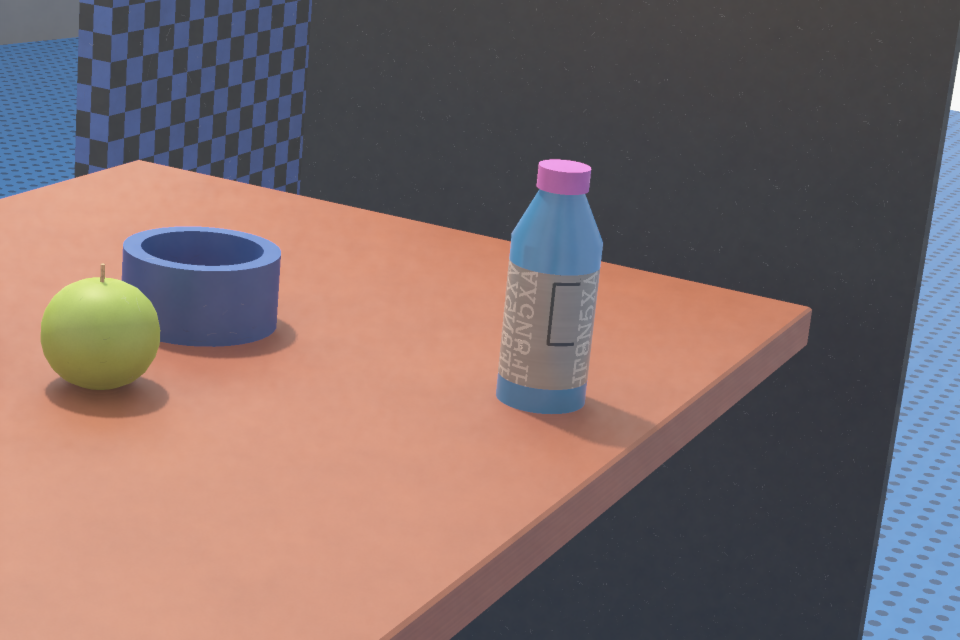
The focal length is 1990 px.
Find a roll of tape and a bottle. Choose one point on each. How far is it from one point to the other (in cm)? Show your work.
Roll of tape: pixel (206, 291), depth ≈ 119.5 cm
Bottle: pixel (551, 295), depth ≈ 112.6 cm
Difference in the image plane ≈ 20.5 cm
Depth difference = 119.5 - 112.6 = 6.9 cm
Straight-line distance = √(difference in the image plane² + depth difference²) = √(20.5² + 6.9²) = 21.6 cm
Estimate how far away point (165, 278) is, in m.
1.194
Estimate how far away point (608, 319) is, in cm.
133.3
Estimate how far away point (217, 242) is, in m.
1.274
